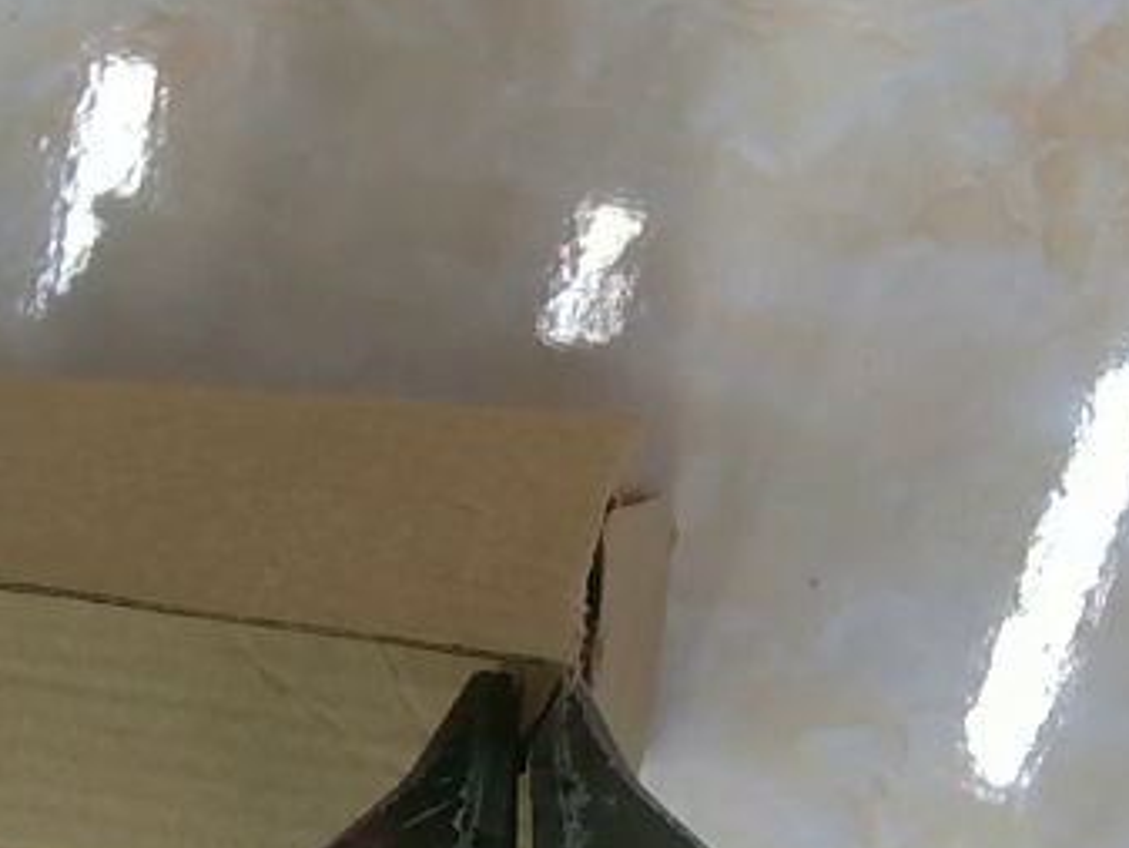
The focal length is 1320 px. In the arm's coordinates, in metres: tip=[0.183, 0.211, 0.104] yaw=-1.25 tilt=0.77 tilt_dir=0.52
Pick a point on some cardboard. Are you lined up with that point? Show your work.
Cardboard: pixel (115, 635)
Going straight down, the gripper lands at: (609, 590)
Offset right in the image ≈ -0.051 m
Offset up in the image ≈ 0.004 m
Image right, in the arm's axes = (cos(yaw), sin(yaw)) = (cos(-1.25), sin(-1.25)) = (0.315, -0.949)
Image up, in the arm's axes = (-sin(yaw), cos(yaw)) = (0.949, 0.315)
Move = offset right · image right + offset up · image up = -0.051 · (0.315, -0.949) + 0.004 · (0.949, 0.315) = (-0.012, 0.050) m
New position = tip + move = (0.183, 0.211) + (-0.012, 0.050) = (0.171, 0.261) m
Length of the move = √((-0.012)² + 0.050²) = 0.051 m
Lined up (within 0.02 m)? 0.051 ≥ 0.02, so no
